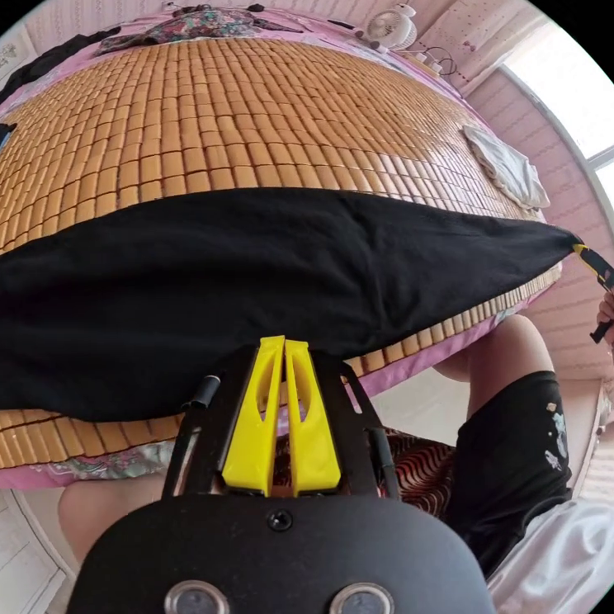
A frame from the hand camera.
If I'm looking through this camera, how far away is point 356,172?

0.294 meters

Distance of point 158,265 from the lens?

0.164 meters

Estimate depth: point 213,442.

0.061 meters

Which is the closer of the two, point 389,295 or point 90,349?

point 90,349

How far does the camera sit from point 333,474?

0.057 meters

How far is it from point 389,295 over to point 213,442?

0.223 meters

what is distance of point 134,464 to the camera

0.147 meters

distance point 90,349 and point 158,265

0.088 meters

